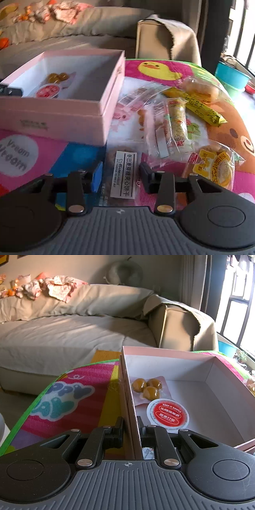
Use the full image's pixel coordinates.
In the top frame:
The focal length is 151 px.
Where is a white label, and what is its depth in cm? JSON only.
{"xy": [123, 174], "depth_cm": 16.7}
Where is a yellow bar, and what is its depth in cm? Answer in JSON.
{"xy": [202, 108], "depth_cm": 23.7}
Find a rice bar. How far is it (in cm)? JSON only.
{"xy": [178, 118], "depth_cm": 20.3}
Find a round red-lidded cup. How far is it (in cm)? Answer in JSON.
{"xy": [48, 91], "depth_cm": 25.5}
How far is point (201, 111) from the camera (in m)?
0.24
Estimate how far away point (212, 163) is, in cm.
13.3
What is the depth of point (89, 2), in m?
1.08
